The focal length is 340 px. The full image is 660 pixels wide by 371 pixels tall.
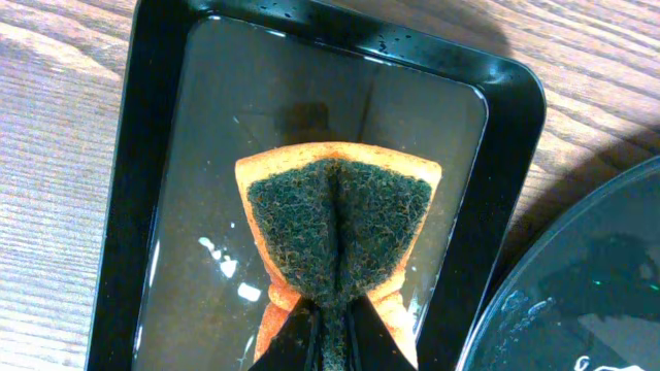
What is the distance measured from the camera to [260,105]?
0.594ft

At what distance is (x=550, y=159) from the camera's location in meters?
0.207

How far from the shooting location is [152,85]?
152 millimetres

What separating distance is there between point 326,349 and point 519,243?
0.183 metres

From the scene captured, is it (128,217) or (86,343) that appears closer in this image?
(128,217)

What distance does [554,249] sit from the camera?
8.45 inches

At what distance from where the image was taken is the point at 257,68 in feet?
0.581

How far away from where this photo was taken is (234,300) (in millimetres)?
202

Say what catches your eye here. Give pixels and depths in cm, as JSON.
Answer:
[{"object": "small rectangular black tray", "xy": [155, 155], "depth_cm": 17.0}]

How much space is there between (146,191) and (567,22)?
25.2 cm

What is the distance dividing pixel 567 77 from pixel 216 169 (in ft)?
0.699

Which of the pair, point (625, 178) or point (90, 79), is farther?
point (625, 178)

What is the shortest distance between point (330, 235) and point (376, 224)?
13 millimetres

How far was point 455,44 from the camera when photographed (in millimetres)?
148

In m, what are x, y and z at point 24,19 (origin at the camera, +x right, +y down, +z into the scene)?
(-0.153, -0.083, 0.165)

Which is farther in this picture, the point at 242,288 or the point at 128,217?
the point at 242,288

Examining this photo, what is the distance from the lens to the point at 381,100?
0.187 m

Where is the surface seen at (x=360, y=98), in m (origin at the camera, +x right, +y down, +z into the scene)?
(0.015, -0.049, 0.186)
